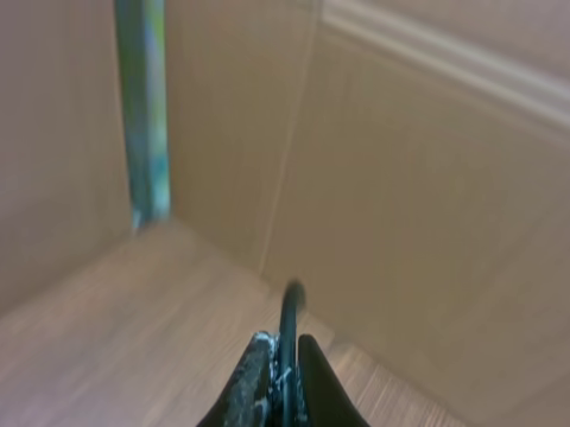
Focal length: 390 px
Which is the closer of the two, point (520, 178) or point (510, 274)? Of point (520, 178) and point (510, 274), nearest the camera position is point (520, 178).
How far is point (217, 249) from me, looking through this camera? From where the picture was taken, point (217, 249) is about 67.2 centimeters away.
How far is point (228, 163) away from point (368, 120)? The 3D distance between point (228, 163) and point (368, 120) comes to 22.6 centimeters.
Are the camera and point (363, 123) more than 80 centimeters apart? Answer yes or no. No
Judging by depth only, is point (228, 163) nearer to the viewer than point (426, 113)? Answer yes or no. No
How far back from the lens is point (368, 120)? The picture puts point (368, 120) at a depth of 37.6 centimeters.
